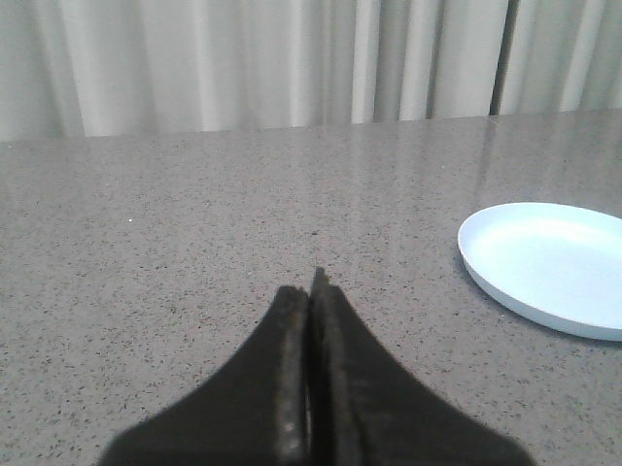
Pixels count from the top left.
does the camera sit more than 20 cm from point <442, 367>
Yes
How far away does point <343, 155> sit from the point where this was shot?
Around 65.4 cm
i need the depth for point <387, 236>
Around 46.1 cm
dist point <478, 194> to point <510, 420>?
Around 30.9 cm
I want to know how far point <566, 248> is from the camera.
Around 43.6 cm
